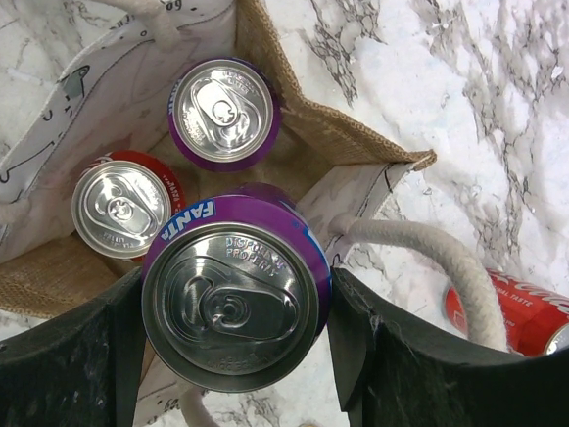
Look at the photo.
[INFO] the purple can seen at (237, 287) grip opening: 6.0 centimetres.
[INFO] distance from the red can seen at (535, 311) to the purple can seen at (237, 287): 24.8 centimetres.
[INFO] camera proximity the purple can seen at (237, 287) vs the red can seen at (535, 311): The purple can.
